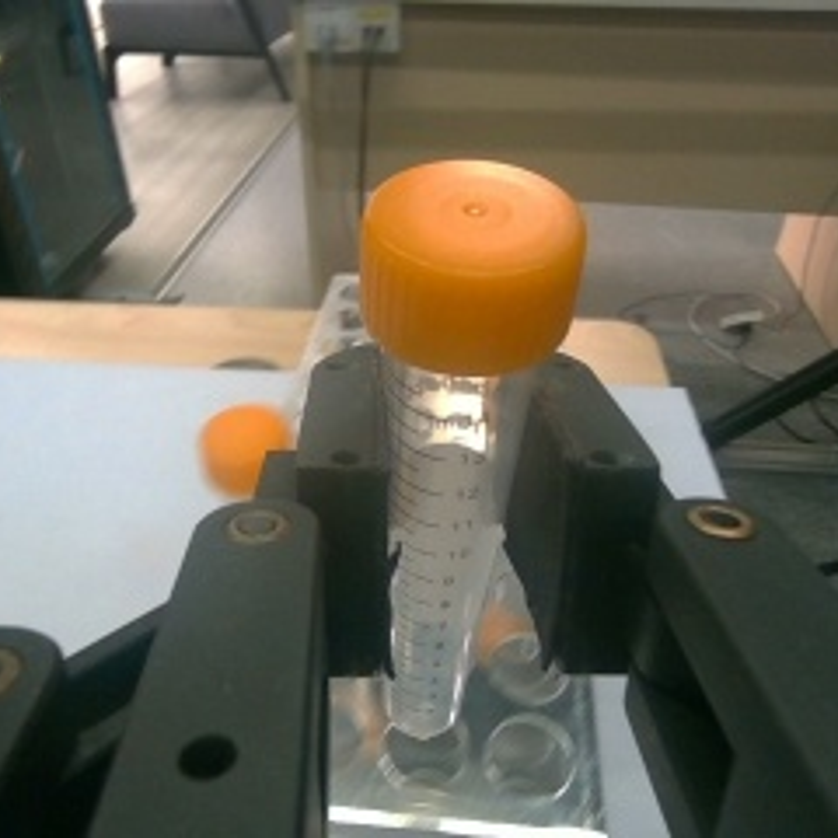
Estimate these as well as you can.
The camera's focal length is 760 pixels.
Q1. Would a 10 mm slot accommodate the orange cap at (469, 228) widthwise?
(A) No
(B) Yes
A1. A

